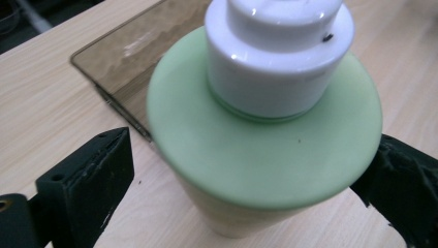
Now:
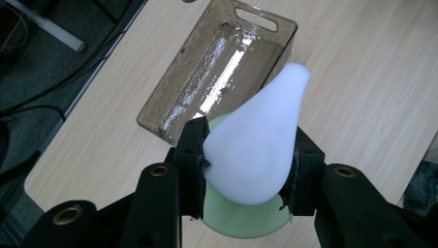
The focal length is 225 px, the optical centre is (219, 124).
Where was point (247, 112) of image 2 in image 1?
moved
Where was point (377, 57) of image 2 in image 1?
[405, 75]
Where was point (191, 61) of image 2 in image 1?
[178, 29]
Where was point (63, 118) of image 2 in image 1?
hidden
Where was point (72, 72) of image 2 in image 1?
hidden
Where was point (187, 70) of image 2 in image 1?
[169, 38]
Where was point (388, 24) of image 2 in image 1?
[414, 47]
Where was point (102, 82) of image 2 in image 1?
[56, 35]
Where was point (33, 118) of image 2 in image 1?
out of view
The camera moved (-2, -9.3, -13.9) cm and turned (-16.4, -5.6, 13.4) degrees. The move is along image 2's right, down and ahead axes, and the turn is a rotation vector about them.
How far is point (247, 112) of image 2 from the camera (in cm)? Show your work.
Match in image 1: it moved, so can't triangulate
Estimated depth ≈ 9.0 cm
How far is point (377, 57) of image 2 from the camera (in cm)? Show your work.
Match in image 1: (405, 75)
Lens distortion: small
Corrected for the turn = (405, 75) rotated by (16.4, 5.6, -13.4) degrees = (450, -67)
Disparity in y = -67 − 57 = -124 px
Pixels from centre = -67 − 124 = -191 px
Depth = (focal length × move down − pixels from centre × move ahead) / disparity = (225 × (-9.3) − (-191) × (-13.9)) / (-124) = (-2092.5 − 2654.9) / (-124) = -4747.4 / (-124) = 38.3 cm
